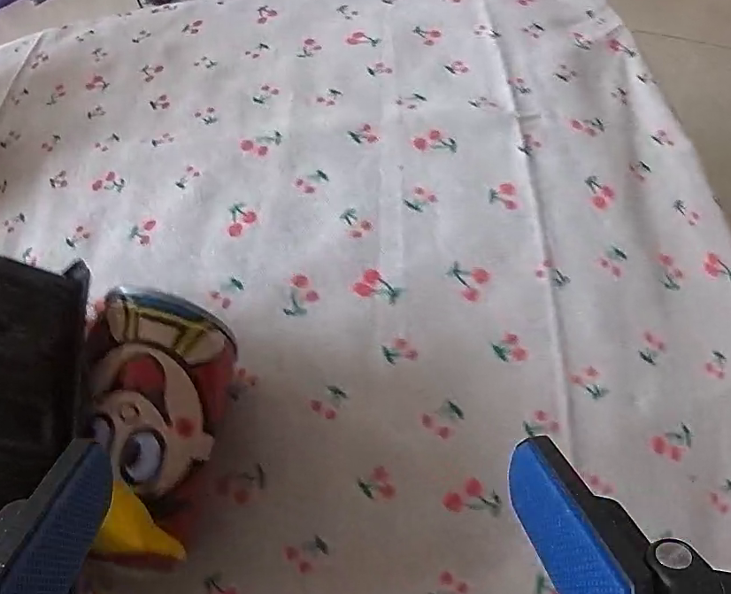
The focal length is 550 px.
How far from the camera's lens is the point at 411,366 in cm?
19.4

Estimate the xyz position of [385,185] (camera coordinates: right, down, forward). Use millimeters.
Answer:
(9, -47, 230)

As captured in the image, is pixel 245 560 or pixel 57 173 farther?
pixel 57 173

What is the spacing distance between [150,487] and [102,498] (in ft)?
0.140

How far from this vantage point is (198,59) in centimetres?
28.0

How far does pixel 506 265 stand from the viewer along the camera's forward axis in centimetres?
21.0

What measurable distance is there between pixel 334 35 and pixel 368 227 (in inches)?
5.19

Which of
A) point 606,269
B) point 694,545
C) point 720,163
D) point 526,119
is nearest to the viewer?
point 694,545

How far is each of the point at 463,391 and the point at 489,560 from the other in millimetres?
60

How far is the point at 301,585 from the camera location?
161 mm

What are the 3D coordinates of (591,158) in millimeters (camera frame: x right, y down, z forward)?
(106, -64, 233)

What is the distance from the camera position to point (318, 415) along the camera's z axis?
188 mm

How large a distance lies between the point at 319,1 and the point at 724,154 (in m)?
0.645

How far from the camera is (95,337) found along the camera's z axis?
15.3 centimetres

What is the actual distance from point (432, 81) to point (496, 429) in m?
0.170

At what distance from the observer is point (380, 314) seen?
20.4cm

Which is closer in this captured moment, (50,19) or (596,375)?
(596,375)

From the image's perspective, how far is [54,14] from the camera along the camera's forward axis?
2.975 feet

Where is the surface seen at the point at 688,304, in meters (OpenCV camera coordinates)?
(0.137, 0.003, 0.202)

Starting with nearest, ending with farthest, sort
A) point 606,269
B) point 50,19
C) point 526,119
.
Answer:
point 606,269
point 526,119
point 50,19

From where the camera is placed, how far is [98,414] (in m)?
0.140

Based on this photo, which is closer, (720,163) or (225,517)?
(225,517)

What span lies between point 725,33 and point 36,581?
45.65 inches
